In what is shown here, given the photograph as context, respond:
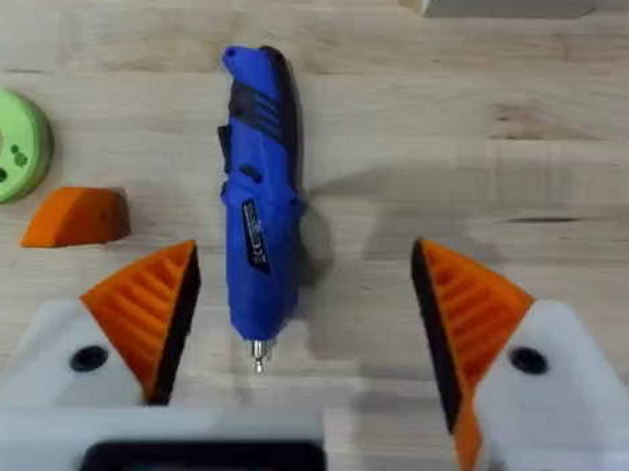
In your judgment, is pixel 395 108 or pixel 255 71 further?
pixel 395 108

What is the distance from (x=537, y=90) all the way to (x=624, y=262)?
0.14 m

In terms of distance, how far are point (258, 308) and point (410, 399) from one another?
0.14 meters

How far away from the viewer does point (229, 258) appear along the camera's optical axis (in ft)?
1.08

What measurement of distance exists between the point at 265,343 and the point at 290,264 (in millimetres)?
66

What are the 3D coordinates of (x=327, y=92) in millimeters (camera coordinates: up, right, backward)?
(106, 10, -362)

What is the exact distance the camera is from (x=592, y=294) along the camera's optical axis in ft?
1.20

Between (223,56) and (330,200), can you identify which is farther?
(330,200)

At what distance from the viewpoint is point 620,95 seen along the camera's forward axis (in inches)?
14.19

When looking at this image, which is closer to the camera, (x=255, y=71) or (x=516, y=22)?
(x=255, y=71)

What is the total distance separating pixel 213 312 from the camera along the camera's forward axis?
368 mm

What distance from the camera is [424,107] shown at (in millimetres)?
362

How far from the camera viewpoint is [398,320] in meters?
0.37

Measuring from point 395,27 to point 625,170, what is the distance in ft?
0.64

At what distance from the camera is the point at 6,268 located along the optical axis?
36.9 cm

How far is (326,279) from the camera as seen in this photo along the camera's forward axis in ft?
1.20

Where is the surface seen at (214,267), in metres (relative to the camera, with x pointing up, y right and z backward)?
(-0.024, -0.076, -0.367)

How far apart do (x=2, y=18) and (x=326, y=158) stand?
0.27 metres

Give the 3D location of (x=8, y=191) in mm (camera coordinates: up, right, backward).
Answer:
(32, -223, -346)

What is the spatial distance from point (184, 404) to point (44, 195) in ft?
0.64

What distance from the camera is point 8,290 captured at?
369 mm
